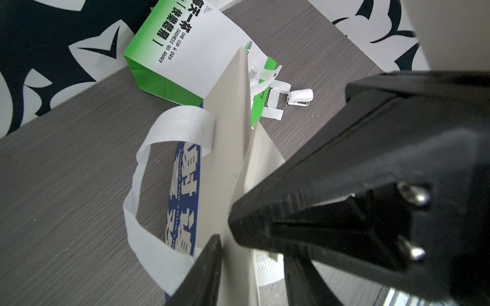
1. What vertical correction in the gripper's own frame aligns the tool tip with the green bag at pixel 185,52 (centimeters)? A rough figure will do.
Shift 9 cm up.
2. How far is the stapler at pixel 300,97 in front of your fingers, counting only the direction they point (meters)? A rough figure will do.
Estimated 0.35 m.
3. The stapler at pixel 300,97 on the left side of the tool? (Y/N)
N
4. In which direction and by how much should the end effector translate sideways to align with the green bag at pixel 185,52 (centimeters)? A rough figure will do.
Just about 12 cm to the left.
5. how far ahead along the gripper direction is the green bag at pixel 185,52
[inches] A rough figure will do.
12 in in the pointing direction.
